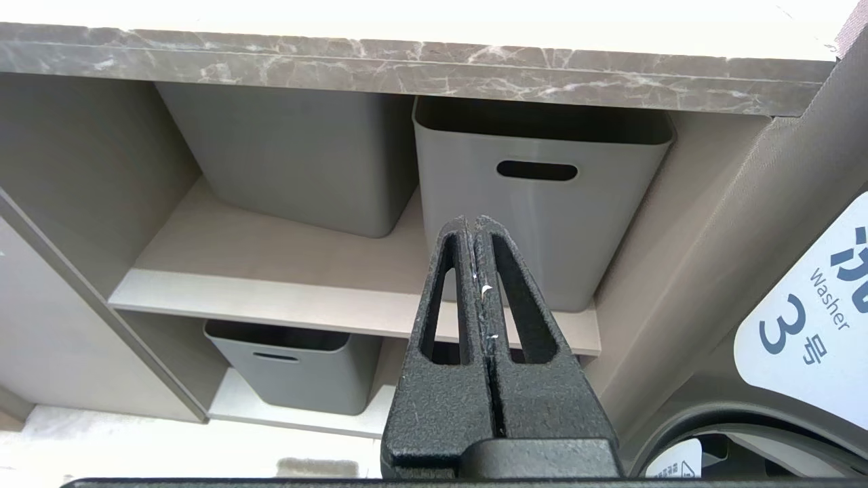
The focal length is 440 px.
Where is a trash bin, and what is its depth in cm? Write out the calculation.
Pixel: (544, 167)
Edges: (422, 199), (634, 211)
Span in pixels = √((634 - 422)² + (211 - 199)²) = 212 px
Physical span ≈ 23.3 cm
Distance from the camera = focal length × physical span / span in pixels = 440 × 23.3 / 212 = 48.4 cm
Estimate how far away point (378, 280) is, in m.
0.691
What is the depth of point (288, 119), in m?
0.591
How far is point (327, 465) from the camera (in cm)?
92.1
